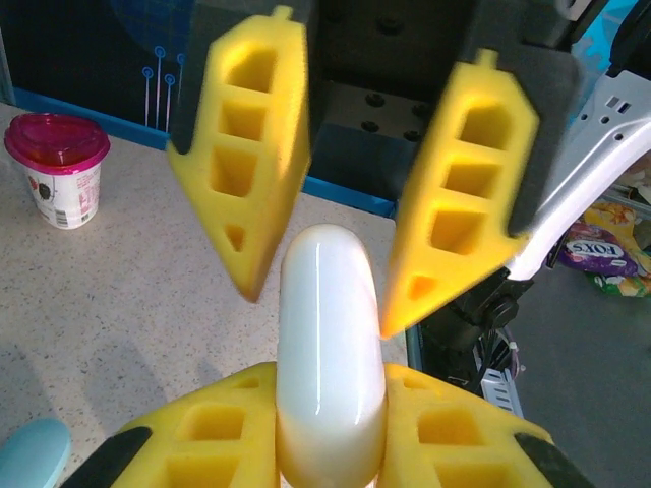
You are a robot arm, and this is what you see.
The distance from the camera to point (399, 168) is 71 cm.
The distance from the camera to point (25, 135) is 40 cm.
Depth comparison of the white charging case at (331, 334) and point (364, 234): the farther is point (364, 234).
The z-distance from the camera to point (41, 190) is 43 cm.
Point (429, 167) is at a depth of 9 cm.
